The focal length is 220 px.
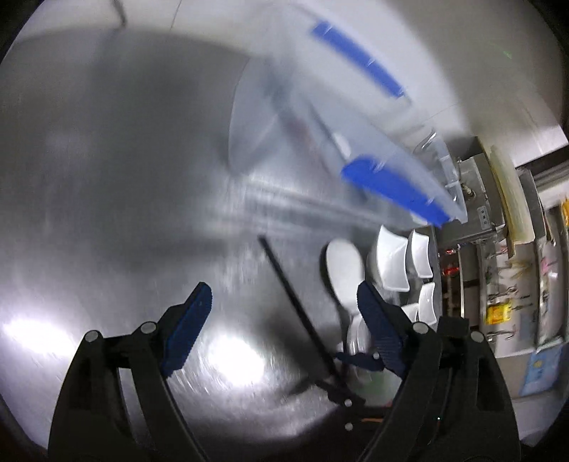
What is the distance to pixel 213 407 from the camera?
0.14 m

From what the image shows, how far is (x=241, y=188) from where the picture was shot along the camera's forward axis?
0.743ft

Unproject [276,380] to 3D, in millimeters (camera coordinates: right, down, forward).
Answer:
(-6, 156, 186)

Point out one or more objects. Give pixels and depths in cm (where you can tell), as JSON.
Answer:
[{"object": "clear bin", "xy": [320, 117]}, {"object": "white spoon", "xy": [347, 274], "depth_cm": 26.7}, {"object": "steel counter", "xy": [107, 185], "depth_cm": 14.7}]

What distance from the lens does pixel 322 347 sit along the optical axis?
227 millimetres

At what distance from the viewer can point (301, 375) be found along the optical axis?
0.20 meters

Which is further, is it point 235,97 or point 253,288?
point 235,97

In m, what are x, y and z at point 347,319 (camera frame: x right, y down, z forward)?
(0.085, 0.119, 0.261)

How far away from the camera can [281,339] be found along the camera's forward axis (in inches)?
8.00

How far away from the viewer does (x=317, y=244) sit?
0.871 ft

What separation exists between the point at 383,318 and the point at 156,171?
21.1 cm

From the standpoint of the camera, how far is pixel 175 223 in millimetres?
178

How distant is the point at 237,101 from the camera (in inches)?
10.07

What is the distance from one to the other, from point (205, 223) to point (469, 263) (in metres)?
2.36

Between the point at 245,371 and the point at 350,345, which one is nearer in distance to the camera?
the point at 245,371

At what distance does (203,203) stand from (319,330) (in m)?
0.19

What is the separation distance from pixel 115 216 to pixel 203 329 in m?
0.12

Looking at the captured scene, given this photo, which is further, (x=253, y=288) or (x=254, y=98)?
(x=254, y=98)
